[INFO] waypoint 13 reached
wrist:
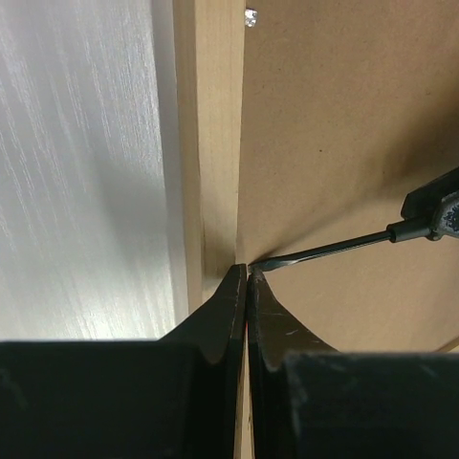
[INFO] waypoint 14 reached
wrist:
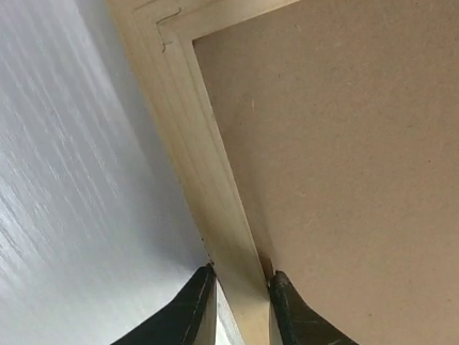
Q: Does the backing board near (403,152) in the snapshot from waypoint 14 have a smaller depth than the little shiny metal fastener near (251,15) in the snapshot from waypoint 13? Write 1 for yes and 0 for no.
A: 0
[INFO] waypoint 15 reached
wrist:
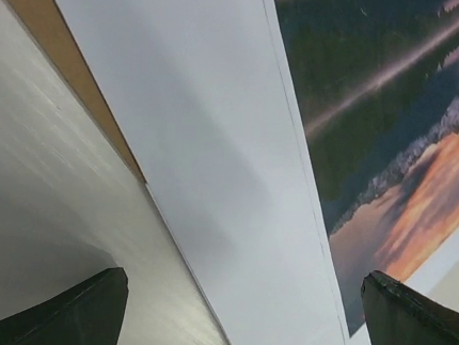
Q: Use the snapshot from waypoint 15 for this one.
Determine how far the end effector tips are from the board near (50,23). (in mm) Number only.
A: 97
